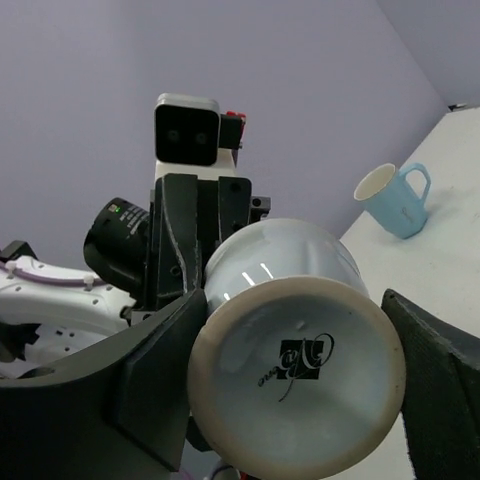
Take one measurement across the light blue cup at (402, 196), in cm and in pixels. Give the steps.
True size: about 11.9 cm
Opposite edges: (375, 169), (426, 220)
Size in pixels = sqrt((426 - 375)^2 + (220 - 169)^2) = 72 px
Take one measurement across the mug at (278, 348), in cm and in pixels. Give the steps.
True size: about 5.9 cm
Opposite edges: (198, 335), (404, 369)
Size in pixels = sqrt((404 - 198)^2 + (369 - 335)^2) = 209 px
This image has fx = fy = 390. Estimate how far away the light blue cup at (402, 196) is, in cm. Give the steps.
Distance from the camera = focal length * true size / size in pixels = 390 * 11.9 / 72 = 64.5 cm
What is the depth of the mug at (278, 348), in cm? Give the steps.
Distance from the camera = focal length * true size / size in pixels = 390 * 5.9 / 209 = 11.0 cm
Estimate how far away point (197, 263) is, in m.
0.19
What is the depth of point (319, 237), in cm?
15.6
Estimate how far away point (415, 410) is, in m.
0.11
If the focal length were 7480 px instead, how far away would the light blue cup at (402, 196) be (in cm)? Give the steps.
Distance from the camera = focal length * true size / size in pixels = 7480 * 11.9 / 72 = 1236.3 cm
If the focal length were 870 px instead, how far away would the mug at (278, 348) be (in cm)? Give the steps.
Distance from the camera = focal length * true size / size in pixels = 870 * 5.9 / 209 = 24.6 cm
